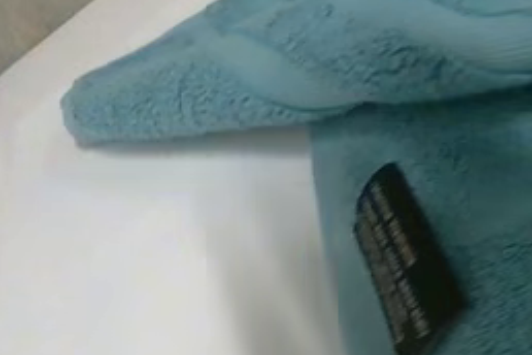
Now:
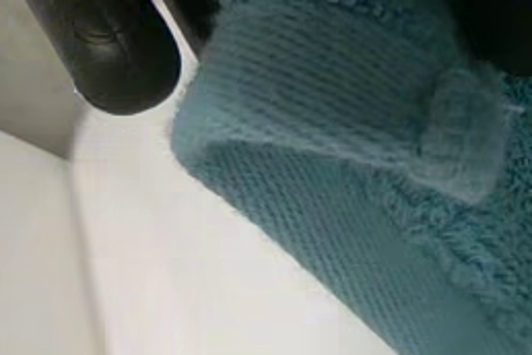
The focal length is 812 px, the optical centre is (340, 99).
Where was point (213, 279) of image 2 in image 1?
[21, 242]
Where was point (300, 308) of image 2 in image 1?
[69, 280]
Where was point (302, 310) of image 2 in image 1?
[69, 282]
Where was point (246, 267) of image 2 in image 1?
[48, 238]
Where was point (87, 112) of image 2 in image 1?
out of view
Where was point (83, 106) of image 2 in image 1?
out of view
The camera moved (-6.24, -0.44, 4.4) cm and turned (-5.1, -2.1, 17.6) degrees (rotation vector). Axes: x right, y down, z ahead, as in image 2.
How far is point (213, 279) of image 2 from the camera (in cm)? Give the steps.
Match in image 1: (21, 242)
Lens distortion: small
Without the rotation = (21, 242) rotated by (5.1, 2.1, -17.6) degrees = (105, 251)
Parallax in x = 105 - 213 = -108 px
Pixels from centre = 105 - 340 = -235 px
Depth = (focal length · move right - pixels from centre · move ahead) / parallax = (812 · (-6.24) - (-235) · 4.4) / (-108) = (-5066.88 - (-1034)) / (-108) = -4032.88 / (-108) = 37.3 cm
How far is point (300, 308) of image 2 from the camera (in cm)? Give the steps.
Match in image 1: (69, 280)
Lens distortion: small
Without the rotation = (69, 280) rotated by (5.1, 2.1, -17.6) degrees = (160, 271)
Parallax in x = 160 - 300 = -140 px
Pixels from centre = 160 - 340 = -180 px
Depth = (focal length · move right - pixels from centre · move ahead) / parallax = (812 · (-6.24) - (-180) · 4.4) / (-140) = (-5066.88 - (-792)) / (-140) = -4274.88 / (-140) = 30.5 cm
